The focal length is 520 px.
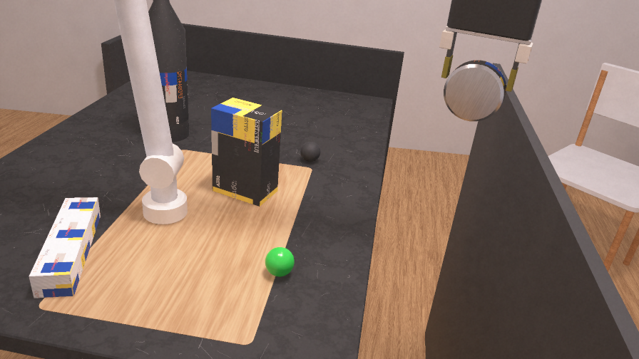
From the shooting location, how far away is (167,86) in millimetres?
1062

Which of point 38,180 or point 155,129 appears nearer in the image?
point 155,129

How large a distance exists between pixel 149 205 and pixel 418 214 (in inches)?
77.77

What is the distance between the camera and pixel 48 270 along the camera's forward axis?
26.45 inches

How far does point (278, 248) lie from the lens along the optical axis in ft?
2.459

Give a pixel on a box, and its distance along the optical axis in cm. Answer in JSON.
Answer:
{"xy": [65, 248], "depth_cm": 71.3}

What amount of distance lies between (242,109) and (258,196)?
0.156 m

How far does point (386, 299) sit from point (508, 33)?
151.9 cm

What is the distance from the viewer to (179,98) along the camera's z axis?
108.9 cm

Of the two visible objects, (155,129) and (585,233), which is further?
(155,129)

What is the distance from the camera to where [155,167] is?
800mm

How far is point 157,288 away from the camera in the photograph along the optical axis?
0.714m

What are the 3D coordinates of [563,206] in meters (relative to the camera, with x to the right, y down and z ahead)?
(0.351, 0.038, 0.742)

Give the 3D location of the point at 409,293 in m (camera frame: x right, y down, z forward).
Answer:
(0.366, 0.464, 2.092)

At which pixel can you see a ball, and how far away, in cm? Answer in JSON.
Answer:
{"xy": [279, 261], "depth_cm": 73.4}

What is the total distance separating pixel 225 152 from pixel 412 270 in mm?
1507

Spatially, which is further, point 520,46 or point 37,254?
point 37,254

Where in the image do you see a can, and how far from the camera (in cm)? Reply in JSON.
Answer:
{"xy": [475, 90], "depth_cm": 73.8}

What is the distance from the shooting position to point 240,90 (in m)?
1.449

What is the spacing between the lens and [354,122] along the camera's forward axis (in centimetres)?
131.6
